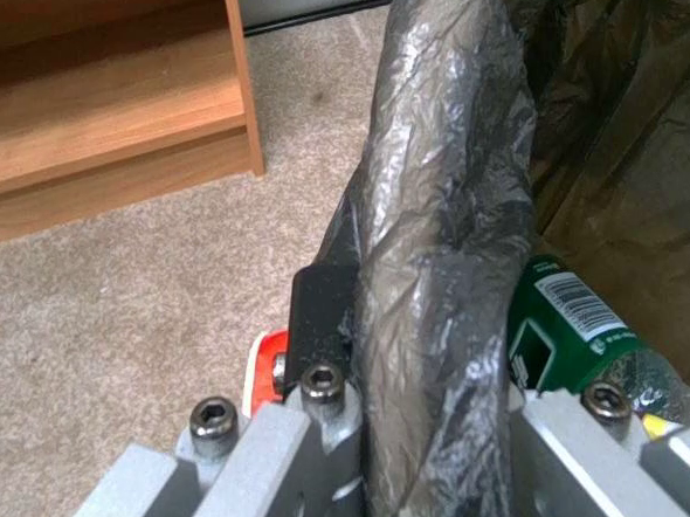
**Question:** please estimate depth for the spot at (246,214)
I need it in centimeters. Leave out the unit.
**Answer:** 68.6

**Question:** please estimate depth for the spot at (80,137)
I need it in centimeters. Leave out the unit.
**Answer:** 68.5

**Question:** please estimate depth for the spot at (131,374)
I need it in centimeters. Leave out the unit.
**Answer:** 55.7

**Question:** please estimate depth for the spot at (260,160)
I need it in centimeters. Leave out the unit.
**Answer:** 72.0

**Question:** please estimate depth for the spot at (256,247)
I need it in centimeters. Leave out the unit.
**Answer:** 65.2

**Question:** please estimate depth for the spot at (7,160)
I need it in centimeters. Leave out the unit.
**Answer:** 66.1

